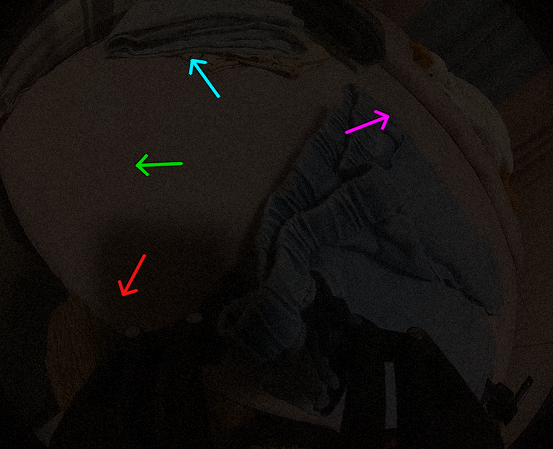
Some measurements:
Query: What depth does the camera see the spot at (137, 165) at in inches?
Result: About 4.3 in.
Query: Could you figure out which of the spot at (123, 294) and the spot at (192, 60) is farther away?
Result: The spot at (192, 60).
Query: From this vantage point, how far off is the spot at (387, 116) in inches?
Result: About 6.5 in.
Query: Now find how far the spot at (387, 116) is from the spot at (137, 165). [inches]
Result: About 8.4 in.
